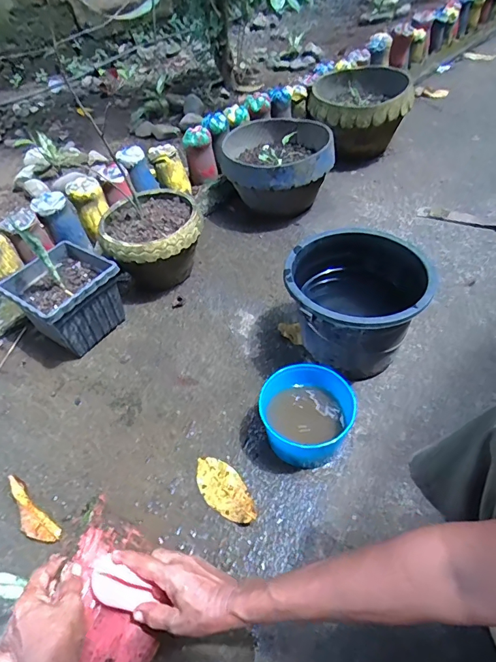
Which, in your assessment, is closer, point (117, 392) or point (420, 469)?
point (420, 469)

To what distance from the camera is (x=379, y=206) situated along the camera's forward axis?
128.6 centimetres

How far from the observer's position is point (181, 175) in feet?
4.407

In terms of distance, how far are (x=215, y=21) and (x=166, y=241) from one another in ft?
4.684

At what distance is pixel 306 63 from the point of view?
2257 mm

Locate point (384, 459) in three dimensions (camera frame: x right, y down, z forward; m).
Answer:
(0.246, 0.231, 0.761)

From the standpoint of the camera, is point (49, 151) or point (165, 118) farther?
point (165, 118)

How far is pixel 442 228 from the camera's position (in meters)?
1.179

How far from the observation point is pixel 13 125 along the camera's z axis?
212.4cm

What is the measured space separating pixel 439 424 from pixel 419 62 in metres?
1.901

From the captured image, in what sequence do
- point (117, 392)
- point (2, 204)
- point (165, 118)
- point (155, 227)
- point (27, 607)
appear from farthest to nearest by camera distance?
point (165, 118)
point (2, 204)
point (155, 227)
point (117, 392)
point (27, 607)

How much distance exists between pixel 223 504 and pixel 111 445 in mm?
256

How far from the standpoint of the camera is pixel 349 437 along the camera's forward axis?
79.9 cm

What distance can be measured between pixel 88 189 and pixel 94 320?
0.423m

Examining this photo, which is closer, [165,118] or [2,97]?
[165,118]

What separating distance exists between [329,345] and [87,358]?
0.560m

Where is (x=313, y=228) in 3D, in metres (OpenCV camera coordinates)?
(0.194, -0.304, 1.251)

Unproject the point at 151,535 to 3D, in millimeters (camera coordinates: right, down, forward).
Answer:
(-161, 342, 706)

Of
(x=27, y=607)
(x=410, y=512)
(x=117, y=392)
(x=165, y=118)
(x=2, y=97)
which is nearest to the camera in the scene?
(x=27, y=607)

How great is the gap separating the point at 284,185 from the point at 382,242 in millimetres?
397

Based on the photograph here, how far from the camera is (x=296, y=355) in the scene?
0.926m

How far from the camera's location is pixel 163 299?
109.8 cm

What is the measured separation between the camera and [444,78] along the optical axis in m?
1.900
